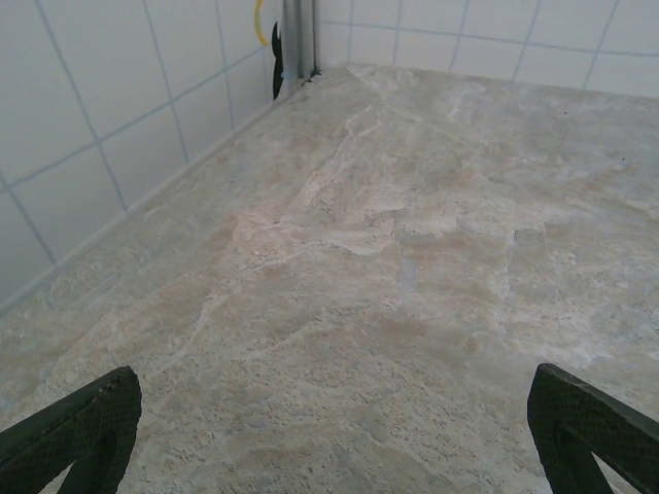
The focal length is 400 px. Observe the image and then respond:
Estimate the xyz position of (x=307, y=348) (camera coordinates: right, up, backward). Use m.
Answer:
(-0.010, -0.045, -0.185)

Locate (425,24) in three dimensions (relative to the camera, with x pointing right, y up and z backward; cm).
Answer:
(11.5, 26.4, -47.1)

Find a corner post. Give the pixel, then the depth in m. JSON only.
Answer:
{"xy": [299, 41], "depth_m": 0.512}

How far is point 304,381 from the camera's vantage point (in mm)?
172

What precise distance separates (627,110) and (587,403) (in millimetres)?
427

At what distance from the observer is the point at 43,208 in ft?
0.89

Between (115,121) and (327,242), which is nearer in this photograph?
(327,242)

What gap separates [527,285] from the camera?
213 millimetres

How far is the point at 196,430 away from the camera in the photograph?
6.15 inches

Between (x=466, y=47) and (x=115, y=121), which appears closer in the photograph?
(x=115, y=121)

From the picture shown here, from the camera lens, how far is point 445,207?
0.27m

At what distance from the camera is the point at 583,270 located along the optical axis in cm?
22.1

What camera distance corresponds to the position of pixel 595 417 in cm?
7.1

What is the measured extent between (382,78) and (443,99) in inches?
3.41

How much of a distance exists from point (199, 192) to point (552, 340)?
0.765 ft

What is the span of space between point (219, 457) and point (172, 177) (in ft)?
0.96

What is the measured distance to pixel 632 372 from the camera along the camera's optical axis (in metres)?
0.17

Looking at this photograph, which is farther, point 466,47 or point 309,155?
point 466,47
